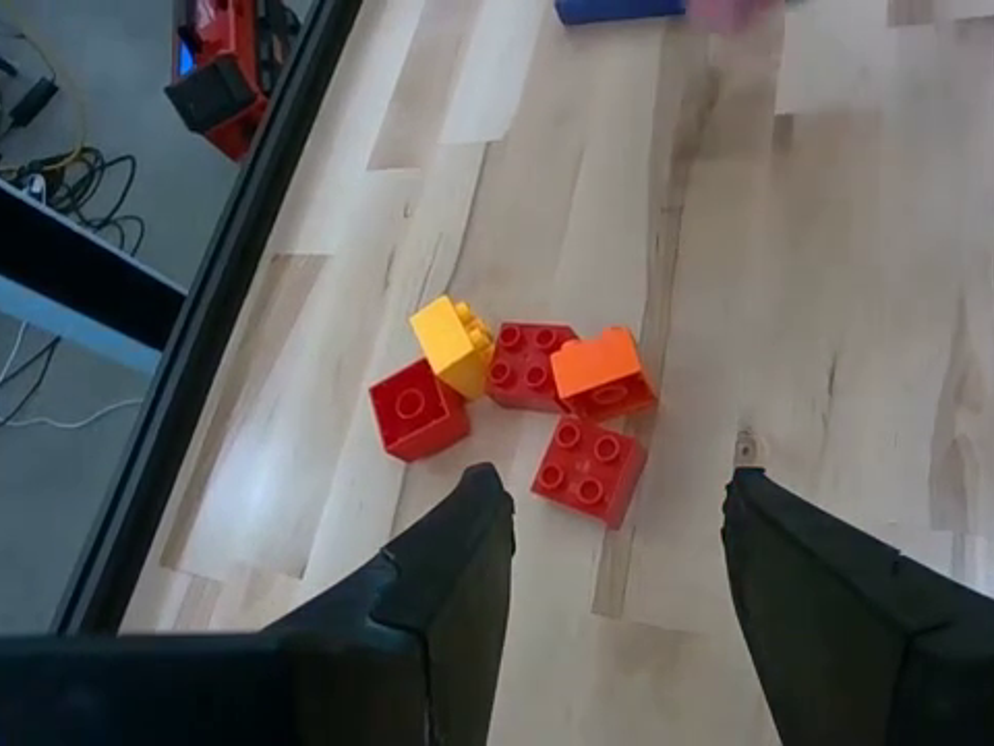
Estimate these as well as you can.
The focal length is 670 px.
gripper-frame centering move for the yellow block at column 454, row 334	Left by 5.3 centimetres and down by 2.1 centimetres.
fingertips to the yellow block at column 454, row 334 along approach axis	16.6 centimetres.
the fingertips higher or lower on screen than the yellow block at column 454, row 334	Lower.
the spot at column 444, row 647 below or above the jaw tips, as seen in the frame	Below.
